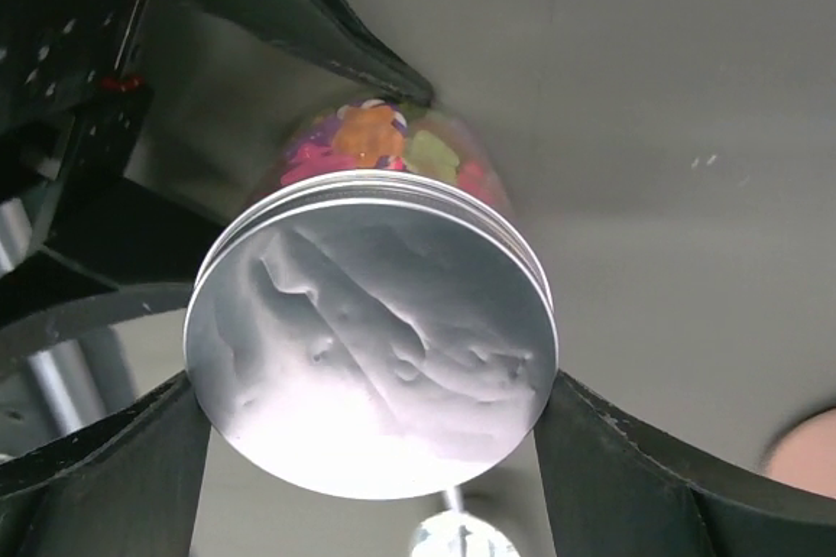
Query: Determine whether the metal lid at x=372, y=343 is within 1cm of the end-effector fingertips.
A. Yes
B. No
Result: B.
